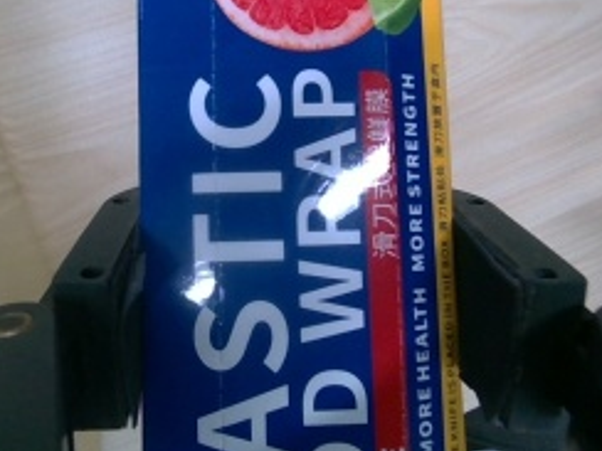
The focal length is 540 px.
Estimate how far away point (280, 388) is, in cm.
8.3
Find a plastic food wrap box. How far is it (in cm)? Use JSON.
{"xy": [289, 203], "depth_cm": 8.6}
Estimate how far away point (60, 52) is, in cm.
29.3
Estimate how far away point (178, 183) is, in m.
0.086
